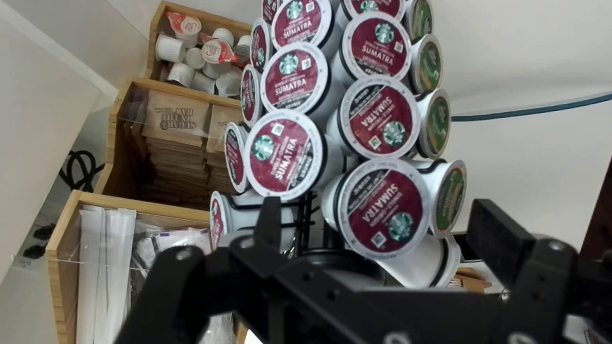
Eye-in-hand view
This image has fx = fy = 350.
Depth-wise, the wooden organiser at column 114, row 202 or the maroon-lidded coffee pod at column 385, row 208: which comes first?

The maroon-lidded coffee pod.

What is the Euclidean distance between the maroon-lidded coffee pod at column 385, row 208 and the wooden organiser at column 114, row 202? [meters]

About 0.240m.

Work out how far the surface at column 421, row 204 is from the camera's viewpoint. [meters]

About 0.183m.

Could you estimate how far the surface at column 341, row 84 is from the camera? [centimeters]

About 20.3cm.

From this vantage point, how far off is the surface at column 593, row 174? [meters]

About 0.675m.

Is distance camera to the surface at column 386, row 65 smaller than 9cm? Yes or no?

No.

